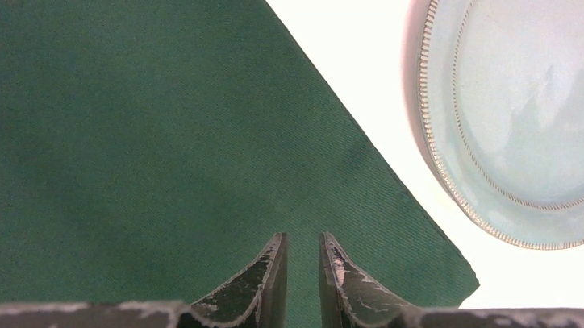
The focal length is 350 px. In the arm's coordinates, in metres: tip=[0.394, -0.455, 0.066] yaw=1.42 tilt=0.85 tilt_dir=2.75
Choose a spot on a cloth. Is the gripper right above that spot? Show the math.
Cloth: pixel (164, 143)
Spot straight below the gripper: (283, 224)
Offset right in the picture ≈ -0.058 m
Offset up in the picture ≈ 0.043 m
Picture right, in the arm's axes = (cos(yaw), sin(yaw)) = (cos(1.42), sin(1.42)) = (0.150, 0.989)
Picture up, in the arm's axes = (-sin(yaw), cos(yaw)) = (-0.989, 0.150)
Move = offset right × picture right + offset up × picture up = -0.058 × (0.150, 0.989) + 0.043 × (-0.989, 0.150) = (-0.051, -0.051) m
Goal = tip + move = (0.394, -0.455) + (-0.051, -0.051) = (0.343, -0.506) m
Length of the move = √((-0.051)² + (-0.051)²) = 0.072 m
Lined up (within 0.02 m)? 0.072 ≥ 0.02, so no
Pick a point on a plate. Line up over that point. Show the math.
Plate: pixel (528, 78)
Spot straight below the gripper: (283, 224)
Offset right in the picture ≈ 0.155 m
Offset up in the picture ≈ 0.086 m
Picture right, in the arm's axes = (cos(yaw), sin(yaw)) = (cos(1.42), sin(1.42)) = (0.150, 0.989)
Picture up, in the arm's axes = (-sin(yaw), cos(yaw)) = (-0.989, 0.150)
Move = offset right × picture right + offset up × picture up = 0.155 × (0.150, 0.989) + 0.086 × (-0.989, 0.150) = (-0.062, 0.166) m
Goal = tip + move = (0.394, -0.455) + (-0.062, 0.166) = (0.332, -0.289) m
Length of the move = √((-0.062)² + 0.166²) = 0.177 m
Already lined up (within 0.02 m)? 0.177 ≥ 0.02, so no
